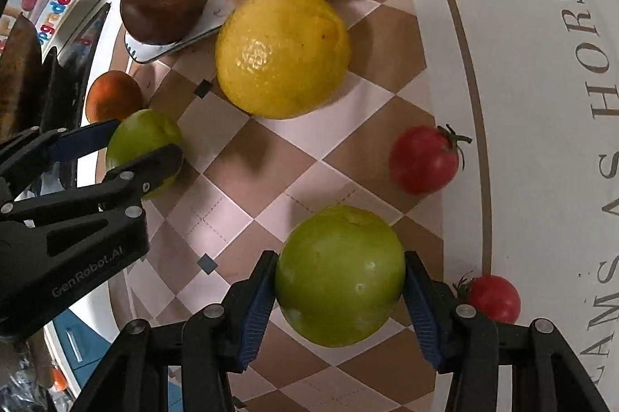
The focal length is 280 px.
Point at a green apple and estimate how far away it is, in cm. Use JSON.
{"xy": [341, 265], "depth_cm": 8.9}
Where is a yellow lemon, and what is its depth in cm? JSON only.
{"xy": [284, 45], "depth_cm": 9.1}
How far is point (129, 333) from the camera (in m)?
0.057
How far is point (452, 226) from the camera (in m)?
0.124
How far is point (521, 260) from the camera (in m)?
0.113
